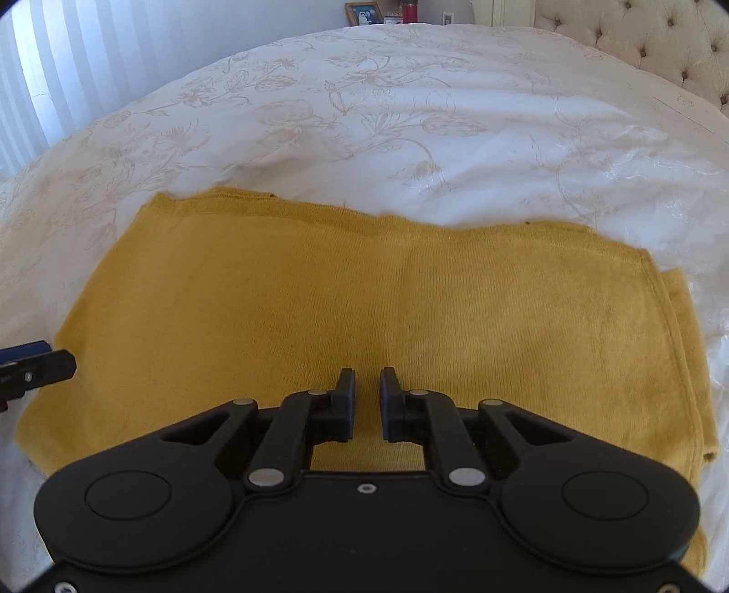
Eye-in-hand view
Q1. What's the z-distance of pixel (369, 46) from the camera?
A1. About 19.8 in from the camera.

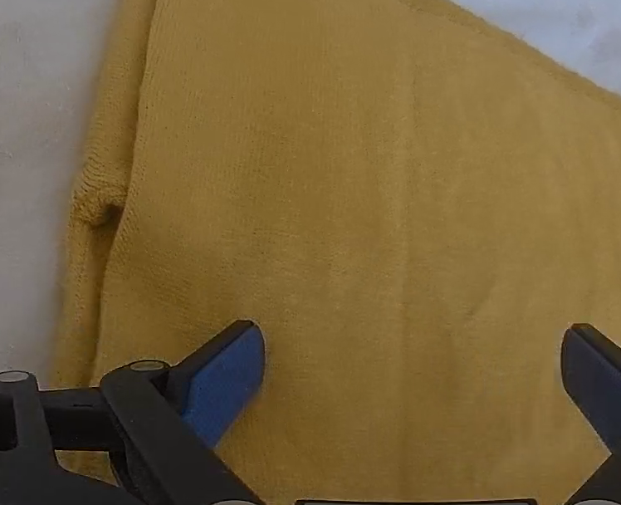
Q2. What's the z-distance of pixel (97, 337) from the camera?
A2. About 5.6 in from the camera.

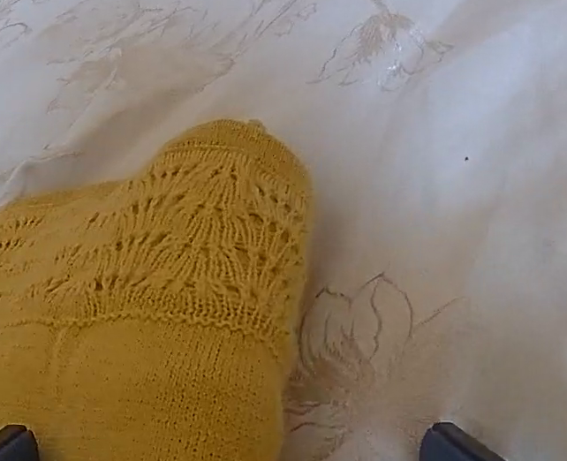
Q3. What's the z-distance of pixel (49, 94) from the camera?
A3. About 12.4 in from the camera.

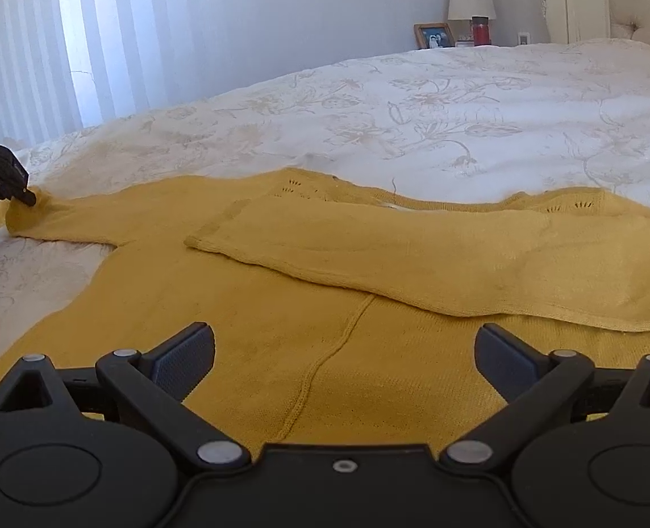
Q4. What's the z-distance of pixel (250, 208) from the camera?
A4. About 13.8 in from the camera.

